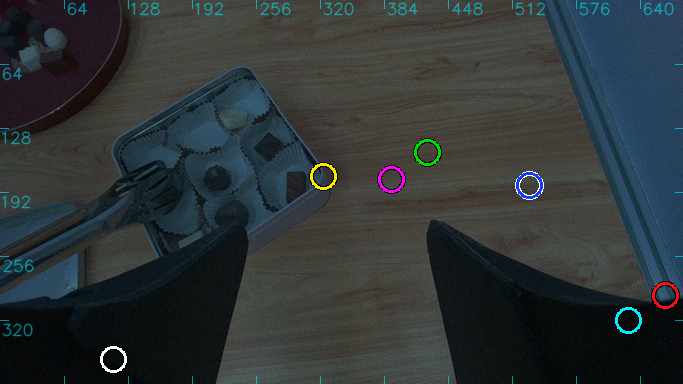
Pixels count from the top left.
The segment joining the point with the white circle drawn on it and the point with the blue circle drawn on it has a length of 40 cm.
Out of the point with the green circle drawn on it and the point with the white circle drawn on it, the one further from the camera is the point with the green circle drawn on it.
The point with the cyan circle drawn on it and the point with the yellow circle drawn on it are 30 cm apart.
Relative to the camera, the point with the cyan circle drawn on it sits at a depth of 5 cm.
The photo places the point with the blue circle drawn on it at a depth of 37 cm.
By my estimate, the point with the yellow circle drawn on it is 34 cm from the camera.
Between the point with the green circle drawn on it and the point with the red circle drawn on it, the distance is 28 cm.
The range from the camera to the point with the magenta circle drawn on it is 39 cm.
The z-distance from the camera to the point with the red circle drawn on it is 35 cm.
